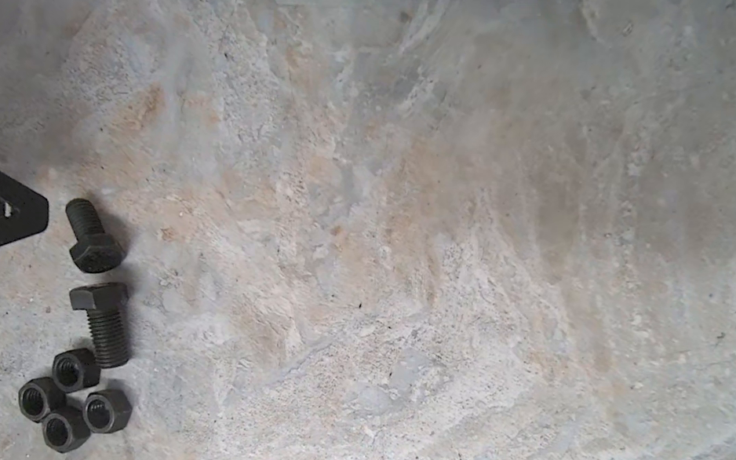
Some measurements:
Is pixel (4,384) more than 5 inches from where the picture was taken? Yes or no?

yes

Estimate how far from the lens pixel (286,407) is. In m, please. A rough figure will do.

Close to 0.26 meters.

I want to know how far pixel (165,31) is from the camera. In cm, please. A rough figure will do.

Somewhere near 30 centimeters.

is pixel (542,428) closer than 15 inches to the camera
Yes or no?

yes

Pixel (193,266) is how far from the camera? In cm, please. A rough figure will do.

About 29 centimeters from the camera.

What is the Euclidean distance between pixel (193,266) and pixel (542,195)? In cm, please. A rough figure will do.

~18 centimeters

